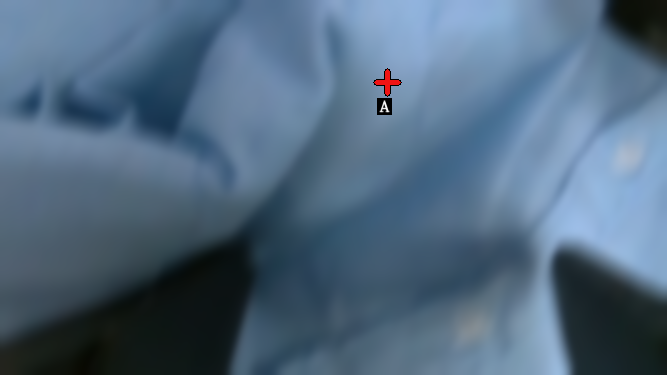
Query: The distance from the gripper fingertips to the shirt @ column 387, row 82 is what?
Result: 4.5 cm
